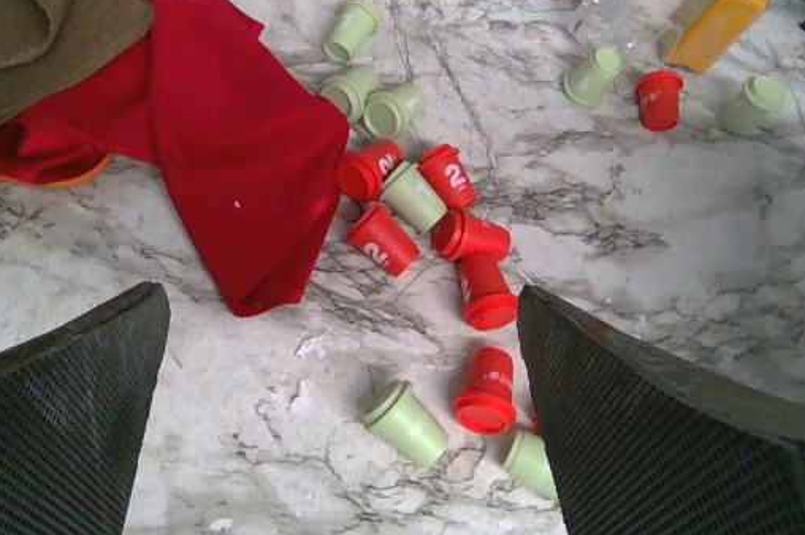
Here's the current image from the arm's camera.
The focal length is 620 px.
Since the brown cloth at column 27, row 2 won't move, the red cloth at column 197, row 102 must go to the left in the image to meet it.
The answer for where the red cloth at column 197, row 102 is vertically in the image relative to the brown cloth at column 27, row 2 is down.
